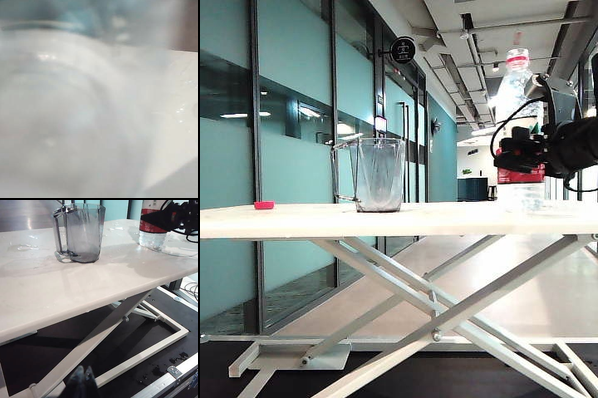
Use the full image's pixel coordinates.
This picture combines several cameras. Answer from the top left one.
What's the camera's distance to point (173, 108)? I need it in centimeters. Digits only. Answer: 25
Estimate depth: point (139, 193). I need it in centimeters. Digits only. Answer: 19
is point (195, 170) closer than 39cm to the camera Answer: yes
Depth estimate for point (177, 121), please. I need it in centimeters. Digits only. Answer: 24
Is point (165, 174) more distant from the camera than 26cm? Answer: no
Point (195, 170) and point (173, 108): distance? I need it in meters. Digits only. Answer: 0.07
